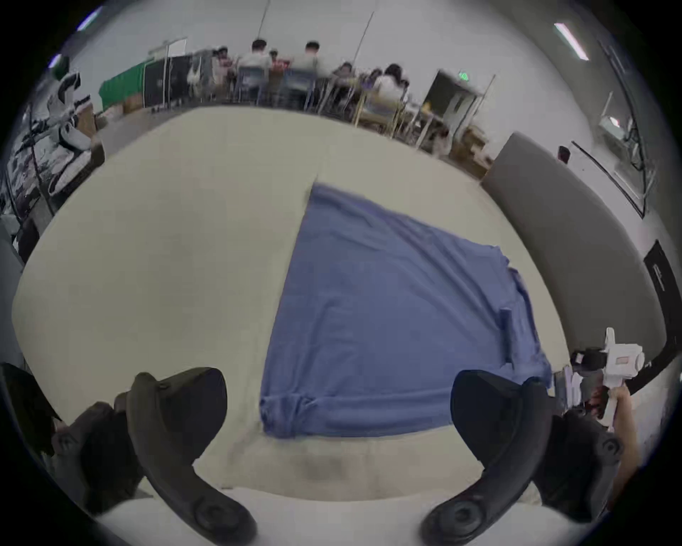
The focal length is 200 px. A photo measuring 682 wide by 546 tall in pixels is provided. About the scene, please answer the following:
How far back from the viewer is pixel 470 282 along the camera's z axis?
417 mm

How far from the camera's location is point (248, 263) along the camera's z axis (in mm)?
277

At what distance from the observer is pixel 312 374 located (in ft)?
0.720

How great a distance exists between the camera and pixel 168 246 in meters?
0.247

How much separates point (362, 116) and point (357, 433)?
2.973m

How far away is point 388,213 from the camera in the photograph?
1.546 ft

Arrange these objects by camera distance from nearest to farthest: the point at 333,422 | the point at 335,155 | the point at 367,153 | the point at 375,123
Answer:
the point at 333,422, the point at 335,155, the point at 367,153, the point at 375,123

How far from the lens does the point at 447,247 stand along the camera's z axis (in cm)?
47.5

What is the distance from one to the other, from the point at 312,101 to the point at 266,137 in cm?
282.7

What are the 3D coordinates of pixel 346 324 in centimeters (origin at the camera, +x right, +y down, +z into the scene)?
(0.7, 6.9, 27.0)

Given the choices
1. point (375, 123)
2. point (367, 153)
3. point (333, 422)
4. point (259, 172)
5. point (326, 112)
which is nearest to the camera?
point (333, 422)

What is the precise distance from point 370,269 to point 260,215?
0.726ft

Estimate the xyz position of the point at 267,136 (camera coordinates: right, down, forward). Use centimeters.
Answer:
(-27.0, -50.6, 60.0)

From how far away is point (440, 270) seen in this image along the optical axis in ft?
1.332

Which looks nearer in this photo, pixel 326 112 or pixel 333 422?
pixel 333 422

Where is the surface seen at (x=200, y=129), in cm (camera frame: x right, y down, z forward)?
(-58.3, -59.9, 55.5)

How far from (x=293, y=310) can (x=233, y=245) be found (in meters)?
0.144

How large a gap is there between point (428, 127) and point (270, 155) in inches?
112.13

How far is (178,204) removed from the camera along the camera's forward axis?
30.0cm

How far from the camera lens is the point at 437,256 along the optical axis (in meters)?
0.433

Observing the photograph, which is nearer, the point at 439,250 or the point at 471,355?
the point at 471,355

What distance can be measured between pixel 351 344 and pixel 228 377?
15.9 cm

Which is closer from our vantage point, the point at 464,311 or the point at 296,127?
the point at 464,311
